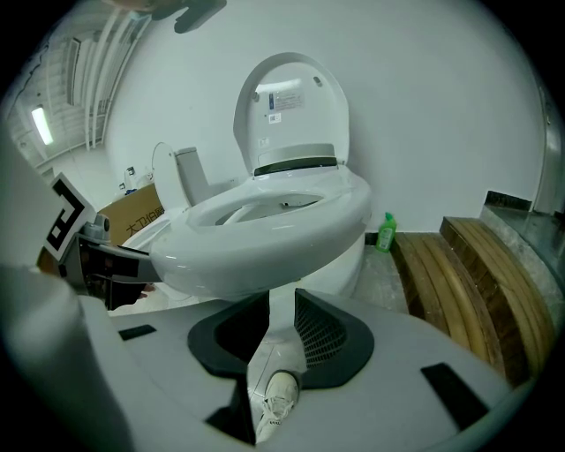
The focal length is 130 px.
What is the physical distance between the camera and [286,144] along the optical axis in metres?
0.473

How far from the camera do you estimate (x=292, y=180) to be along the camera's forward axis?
411 mm

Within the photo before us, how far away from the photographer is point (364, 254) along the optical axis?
64.9cm

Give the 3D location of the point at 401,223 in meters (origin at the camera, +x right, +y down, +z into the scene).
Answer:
(0.649, 0.001, 0.573)

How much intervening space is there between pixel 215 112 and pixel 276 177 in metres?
0.642

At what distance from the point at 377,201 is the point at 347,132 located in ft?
1.273

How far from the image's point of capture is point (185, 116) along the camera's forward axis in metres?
0.651

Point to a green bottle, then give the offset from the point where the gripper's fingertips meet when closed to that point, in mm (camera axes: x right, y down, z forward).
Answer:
[387, 231], offset (552, -11, 469)

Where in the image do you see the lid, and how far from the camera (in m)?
(291, 105), 0.417 m

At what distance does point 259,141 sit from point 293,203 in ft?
1.025

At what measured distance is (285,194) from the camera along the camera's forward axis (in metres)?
0.393

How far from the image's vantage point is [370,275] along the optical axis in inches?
21.03

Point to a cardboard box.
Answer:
[132, 211]

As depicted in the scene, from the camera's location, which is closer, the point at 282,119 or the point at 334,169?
the point at 334,169

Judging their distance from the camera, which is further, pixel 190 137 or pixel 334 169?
pixel 190 137

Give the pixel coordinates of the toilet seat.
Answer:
(266,221)

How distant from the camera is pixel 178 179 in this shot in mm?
528

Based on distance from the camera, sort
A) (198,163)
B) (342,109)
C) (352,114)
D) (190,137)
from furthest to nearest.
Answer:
(190,137)
(198,163)
(352,114)
(342,109)

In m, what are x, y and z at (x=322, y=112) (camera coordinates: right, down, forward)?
(0.154, -0.413, 0.395)

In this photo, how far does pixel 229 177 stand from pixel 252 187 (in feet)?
1.537

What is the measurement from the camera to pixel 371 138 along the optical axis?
45.2 centimetres
